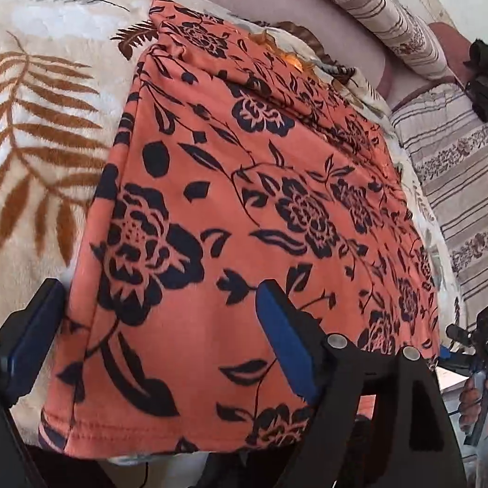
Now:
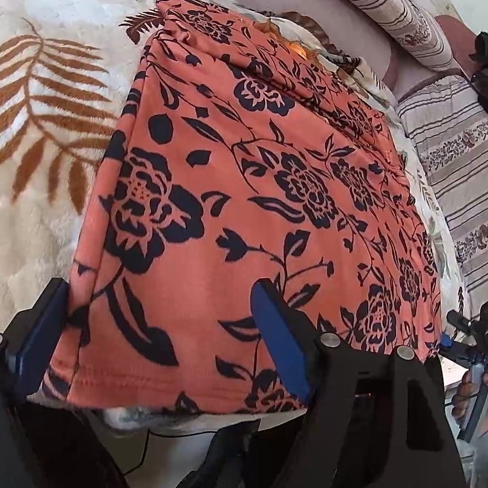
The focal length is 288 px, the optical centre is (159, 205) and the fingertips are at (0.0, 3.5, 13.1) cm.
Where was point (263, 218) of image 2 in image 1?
[264, 254]
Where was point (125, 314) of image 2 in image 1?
[121, 369]
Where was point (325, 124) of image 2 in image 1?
[324, 143]
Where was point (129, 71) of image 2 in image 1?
[121, 91]
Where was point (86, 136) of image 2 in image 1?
[74, 172]
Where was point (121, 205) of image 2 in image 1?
[114, 251]
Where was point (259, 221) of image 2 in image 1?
[260, 257]
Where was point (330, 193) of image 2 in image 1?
[331, 218]
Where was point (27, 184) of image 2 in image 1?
[13, 230]
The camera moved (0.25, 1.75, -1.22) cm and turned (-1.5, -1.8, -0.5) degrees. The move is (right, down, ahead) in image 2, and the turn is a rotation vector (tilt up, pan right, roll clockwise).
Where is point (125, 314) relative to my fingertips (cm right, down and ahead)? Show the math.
Match in image 1: (121, 369)
Lens distortion: too large to triangulate
Depth by eye ≈ 11.7 cm
Right of the camera ≈ -1.5 cm
Down from the camera ≈ 4.7 cm
Offset = (right, down, depth) - fingertips = (-1.5, 4.7, 11.7) - (0.0, 3.5, 13.1) = (-1.5, 1.2, -1.4) cm
Between the fingers? yes
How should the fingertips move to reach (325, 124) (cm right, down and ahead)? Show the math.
Match in image 1: (324, 143)
Lens distortion: too large to triangulate
Depth by eye ≈ 26.0 cm
Right of the camera ≈ 17.6 cm
Down from the camera ≈ -8.5 cm
Offset = (right, down, depth) - fingertips = (17.6, -8.5, 26.0) - (0.0, 3.5, 13.1) = (17.6, -12.0, 12.9) cm
Between the fingers? no
